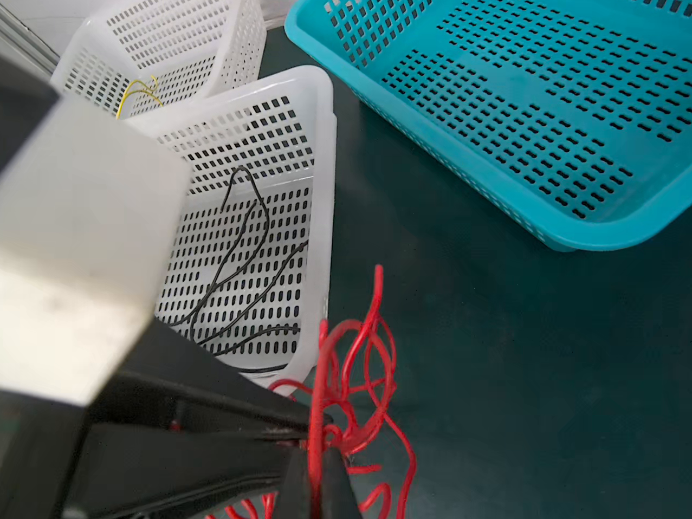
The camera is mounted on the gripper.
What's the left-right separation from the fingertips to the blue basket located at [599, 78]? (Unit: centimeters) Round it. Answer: right 25 cm
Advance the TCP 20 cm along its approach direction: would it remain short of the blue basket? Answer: yes
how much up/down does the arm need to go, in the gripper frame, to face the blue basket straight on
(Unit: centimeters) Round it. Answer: up 8 cm
